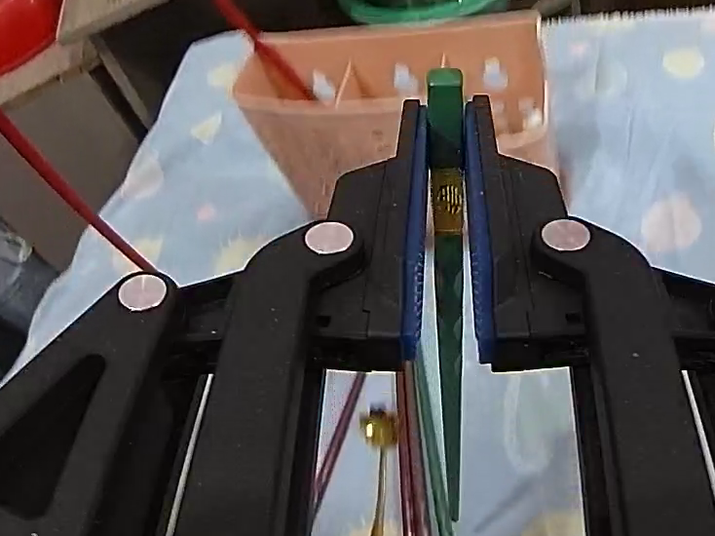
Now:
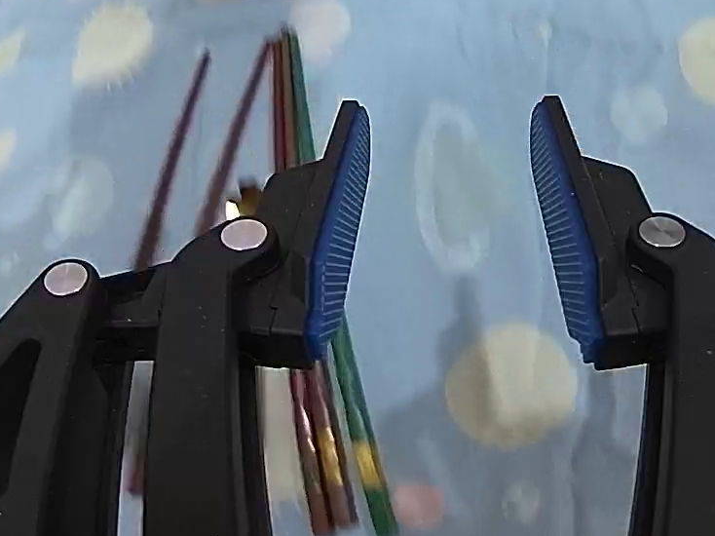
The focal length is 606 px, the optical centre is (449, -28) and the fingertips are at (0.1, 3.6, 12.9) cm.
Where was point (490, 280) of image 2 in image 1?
[551, 479]
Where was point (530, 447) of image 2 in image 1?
out of view
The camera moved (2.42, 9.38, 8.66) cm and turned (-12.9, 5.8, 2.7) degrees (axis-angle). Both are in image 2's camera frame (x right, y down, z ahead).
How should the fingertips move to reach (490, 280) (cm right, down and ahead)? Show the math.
Same point in image 1: (551, 479)
Lens distortion: too large to triangulate
Estimated depth ≈ 20.5 cm
Right of the camera ≈ 1.5 cm
Down from the camera ≈ 11.5 cm
From the fingertips = (right, down, depth) - fingertips = (1.5, 11.5, 20.5) - (0.1, 3.6, 12.9) = (1.4, 7.9, 7.6) cm
If I closed now, would that point be between the fingertips? no
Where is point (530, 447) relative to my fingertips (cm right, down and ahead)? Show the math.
Same point in image 1: out of view, so can't triangulate
Estimated depth ≈ 15.7 cm
Right of the camera ≈ 2.8 cm
Down from the camera ≈ 16.1 cm
From the fingertips = (right, down, depth) - fingertips = (2.8, 16.1, 15.7) - (0.1, 3.6, 12.9) = (2.7, 12.5, 2.8) cm
If I closed now, would that point be between the fingertips? no
